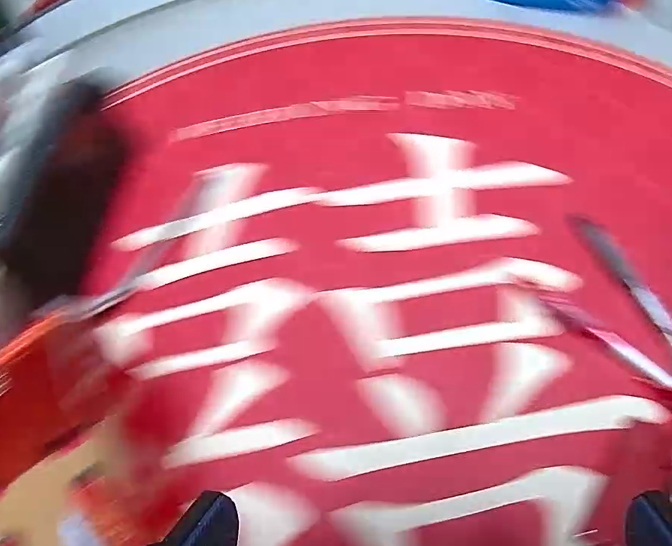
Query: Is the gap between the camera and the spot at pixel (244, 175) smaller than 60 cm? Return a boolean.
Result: True
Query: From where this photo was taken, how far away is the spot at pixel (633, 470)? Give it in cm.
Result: Approximately 17.0 cm
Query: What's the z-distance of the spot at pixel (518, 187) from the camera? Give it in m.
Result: Approximately 0.263 m
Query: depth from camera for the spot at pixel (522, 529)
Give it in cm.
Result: Approximately 16.9 cm
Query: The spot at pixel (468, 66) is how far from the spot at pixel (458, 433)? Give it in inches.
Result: Approximately 11.0 in
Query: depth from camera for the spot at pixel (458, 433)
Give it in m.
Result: Approximately 0.197 m
